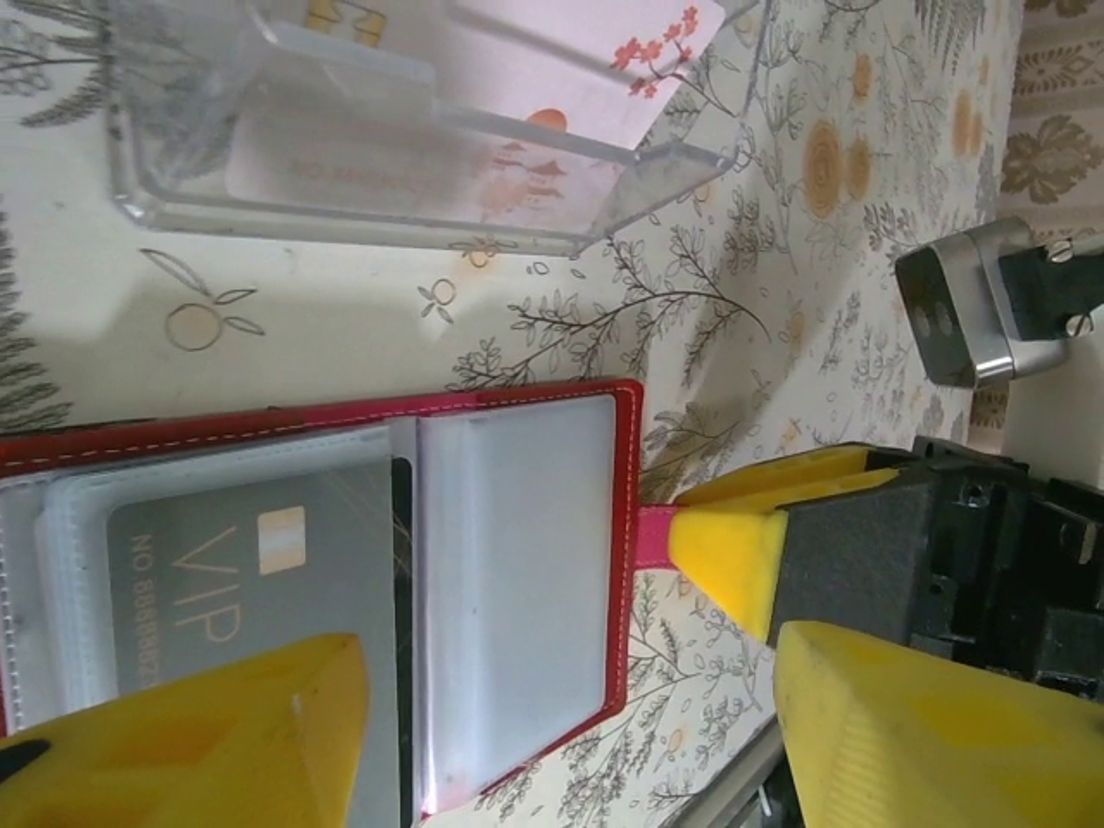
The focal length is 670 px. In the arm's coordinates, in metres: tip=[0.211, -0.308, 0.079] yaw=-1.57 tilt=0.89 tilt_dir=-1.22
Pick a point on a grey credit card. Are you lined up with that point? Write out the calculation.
Grey credit card: pixel (242, 561)
Where the gripper would land if lowered vertically: (353, 562)
Gap right in the picture ~ -0.020 m
Gap up in the picture ~ 0.007 m
Picture right, in the arm's axes = (cos(yaw), sin(yaw)) = (cos(-1.57), sin(-1.57)) = (0.001, -1.000)
Picture up, in the arm's axes = (-sin(yaw), cos(yaw)) = (1.000, 0.001)
Move = gap right * picture right + gap up * picture up = -0.020 * (0.001, -1.000) + 0.007 * (1.000, 0.001) = (0.007, 0.020) m
Goal = tip + move = (0.211, -0.308) + (0.007, 0.020) = (0.218, -0.288) m
Length of the move = sqrt(0.007**2 + 0.020**2) = 0.021 m
Lined up (within 0.02 m)? 0.021 >= 0.02, so no
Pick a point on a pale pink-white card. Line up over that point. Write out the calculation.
Pale pink-white card: pixel (552, 52)
Where the gripper would land if lowered vertically: (353, 562)
Gap right in the picture ~ 0.030 m
Gap up in the picture ~ 0.091 m
Picture right, in the arm's axes = (cos(yaw), sin(yaw)) = (cos(-1.57), sin(-1.57)) = (0.001, -1.000)
Picture up, in the arm's axes = (-sin(yaw), cos(yaw)) = (1.000, 0.001)
Move = gap right * picture right + gap up * picture up = 0.030 * (0.001, -1.000) + 0.091 * (1.000, 0.001) = (0.091, -0.030) m
Goal = tip + move = (0.211, -0.308) + (0.091, -0.030) = (0.302, -0.338) m
Length of the move = sqrt(0.091**2 + (-0.030)**2) = 0.096 m
Lined up before the move (within 0.02 m)? 0.096 >= 0.02, so no
